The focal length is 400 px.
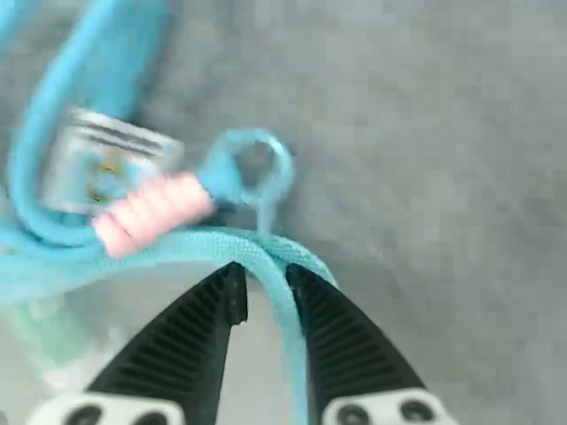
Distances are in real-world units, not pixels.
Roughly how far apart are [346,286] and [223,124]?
7.1 cm

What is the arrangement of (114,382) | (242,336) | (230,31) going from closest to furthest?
(114,382), (230,31), (242,336)

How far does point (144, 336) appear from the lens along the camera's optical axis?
3.67 inches

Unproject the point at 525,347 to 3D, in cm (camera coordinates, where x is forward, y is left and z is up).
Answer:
(15.5, -9.0, -5.2)

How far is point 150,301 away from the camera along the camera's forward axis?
141mm

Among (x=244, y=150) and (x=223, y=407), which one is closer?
(x=244, y=150)

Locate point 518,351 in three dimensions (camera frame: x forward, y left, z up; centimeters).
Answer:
(15.6, -8.8, -5.4)

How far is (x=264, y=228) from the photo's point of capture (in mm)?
129

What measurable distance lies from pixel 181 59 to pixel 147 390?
8.3 centimetres

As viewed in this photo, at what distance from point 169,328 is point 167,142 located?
2.17 inches

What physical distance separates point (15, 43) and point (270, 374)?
0.14 metres

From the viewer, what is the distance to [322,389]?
0.08 meters

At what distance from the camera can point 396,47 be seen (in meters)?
0.11

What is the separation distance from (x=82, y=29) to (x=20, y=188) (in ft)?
0.17

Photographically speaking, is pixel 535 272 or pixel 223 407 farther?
pixel 223 407

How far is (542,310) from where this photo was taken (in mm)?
147

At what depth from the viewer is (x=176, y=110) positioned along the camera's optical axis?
11.6 centimetres

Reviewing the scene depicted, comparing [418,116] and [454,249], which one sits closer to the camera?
[418,116]

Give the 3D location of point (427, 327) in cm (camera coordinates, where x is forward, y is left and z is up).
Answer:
(15.1, -5.1, -4.3)

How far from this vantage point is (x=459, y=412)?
0.17m

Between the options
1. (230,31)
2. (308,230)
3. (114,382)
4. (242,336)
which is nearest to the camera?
(114,382)

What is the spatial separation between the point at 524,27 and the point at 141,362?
0.12 metres

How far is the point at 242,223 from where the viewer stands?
130 mm
